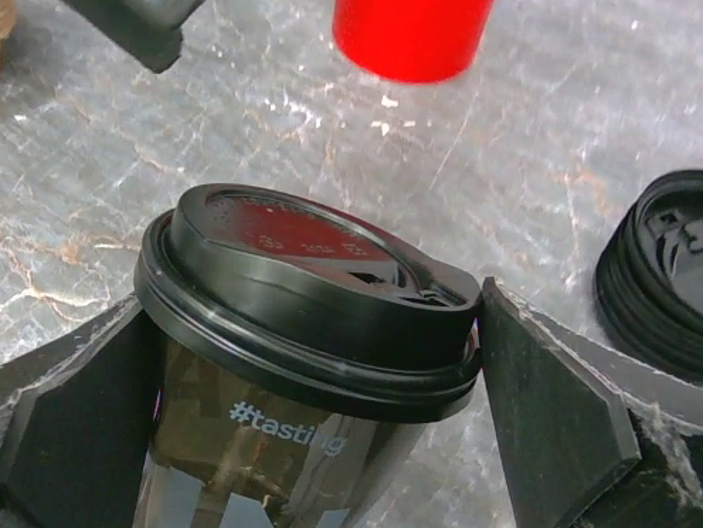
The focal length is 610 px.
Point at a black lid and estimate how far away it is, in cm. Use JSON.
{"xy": [281, 284], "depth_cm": 11.5}
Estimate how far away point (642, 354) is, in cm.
29.4
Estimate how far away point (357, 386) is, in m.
0.113
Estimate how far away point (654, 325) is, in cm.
27.9
